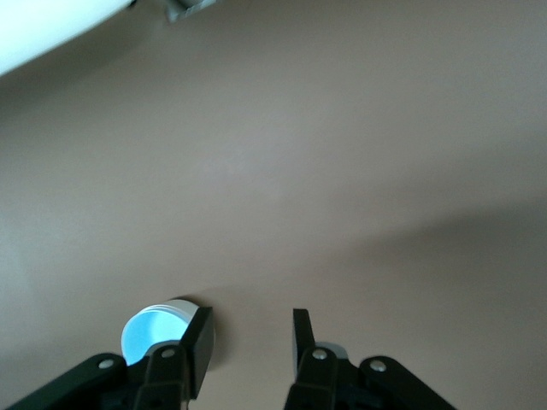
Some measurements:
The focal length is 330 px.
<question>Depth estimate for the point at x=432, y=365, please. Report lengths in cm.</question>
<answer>40.9 centimeters</answer>
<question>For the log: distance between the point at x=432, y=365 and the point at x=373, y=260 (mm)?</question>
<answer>151 millimeters</answer>
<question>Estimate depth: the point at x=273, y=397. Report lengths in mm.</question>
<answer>465 millimeters</answer>
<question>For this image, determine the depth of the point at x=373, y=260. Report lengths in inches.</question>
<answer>16.0 inches</answer>
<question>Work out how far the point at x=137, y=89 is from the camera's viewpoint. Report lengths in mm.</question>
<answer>441 millimeters</answer>
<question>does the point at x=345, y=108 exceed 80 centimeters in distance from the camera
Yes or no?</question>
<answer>no</answer>
